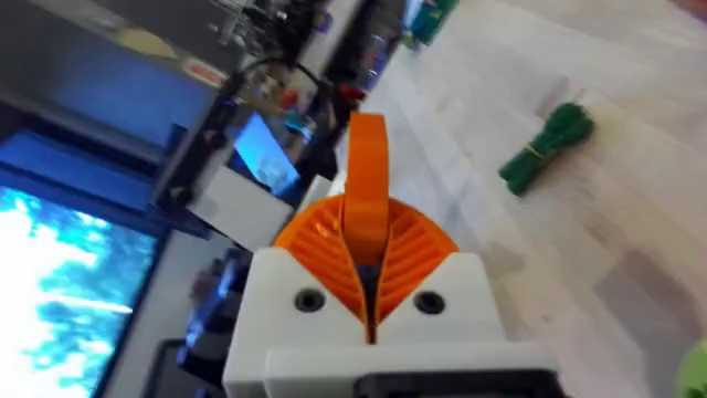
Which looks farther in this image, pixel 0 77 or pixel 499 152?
pixel 0 77

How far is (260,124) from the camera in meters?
1.300

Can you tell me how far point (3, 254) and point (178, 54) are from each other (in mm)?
1823

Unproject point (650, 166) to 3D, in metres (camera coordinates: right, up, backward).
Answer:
(0.228, 0.021, -0.316)

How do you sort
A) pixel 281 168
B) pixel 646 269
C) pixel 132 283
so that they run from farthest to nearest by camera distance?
pixel 132 283
pixel 281 168
pixel 646 269

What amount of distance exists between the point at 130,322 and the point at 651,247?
138.87 inches

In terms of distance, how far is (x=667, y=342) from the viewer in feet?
0.843

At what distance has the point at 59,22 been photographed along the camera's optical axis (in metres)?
2.852

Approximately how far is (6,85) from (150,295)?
1.946m

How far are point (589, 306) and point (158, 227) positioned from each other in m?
3.398

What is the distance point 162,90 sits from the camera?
3211 millimetres

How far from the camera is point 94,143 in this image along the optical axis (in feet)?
10.767

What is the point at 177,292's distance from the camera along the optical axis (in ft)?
10.577

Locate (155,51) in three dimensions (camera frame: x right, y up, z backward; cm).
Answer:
(-139.5, 97.5, -277.1)

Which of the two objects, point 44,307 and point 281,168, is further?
point 44,307

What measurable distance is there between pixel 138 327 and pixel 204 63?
2.058m

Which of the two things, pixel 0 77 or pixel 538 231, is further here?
pixel 0 77

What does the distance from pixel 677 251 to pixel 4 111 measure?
4.109 m

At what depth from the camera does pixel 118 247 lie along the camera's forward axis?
3.081 meters

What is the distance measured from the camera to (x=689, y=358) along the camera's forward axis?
0.244 metres

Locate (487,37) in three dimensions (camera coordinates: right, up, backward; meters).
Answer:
(0.202, 0.245, -0.631)

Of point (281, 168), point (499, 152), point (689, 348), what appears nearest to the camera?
point (689, 348)

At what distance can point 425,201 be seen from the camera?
0.585 m
